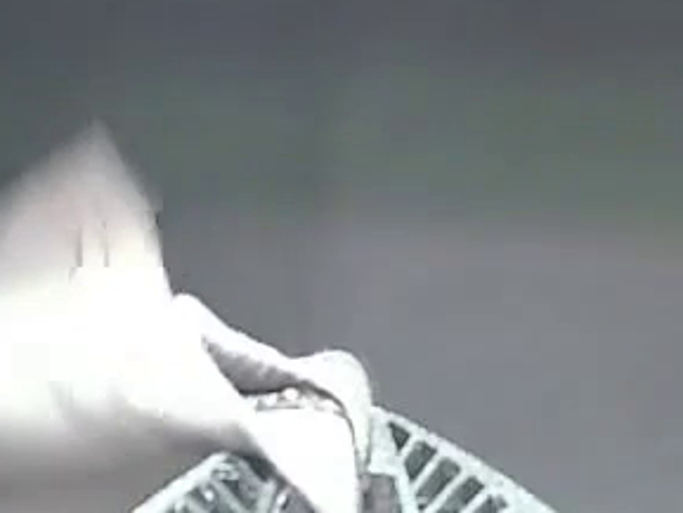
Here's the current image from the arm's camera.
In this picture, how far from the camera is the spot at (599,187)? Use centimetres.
Roughly 36 centimetres.

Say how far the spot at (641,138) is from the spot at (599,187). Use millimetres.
My estimate is 23 millimetres.

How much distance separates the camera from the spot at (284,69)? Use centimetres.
I'd estimate 38 centimetres.

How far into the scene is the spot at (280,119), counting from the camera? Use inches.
The spot at (280,119) sits about 15 inches away.

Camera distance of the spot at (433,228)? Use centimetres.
About 36 centimetres.

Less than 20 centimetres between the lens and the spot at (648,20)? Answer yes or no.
No.

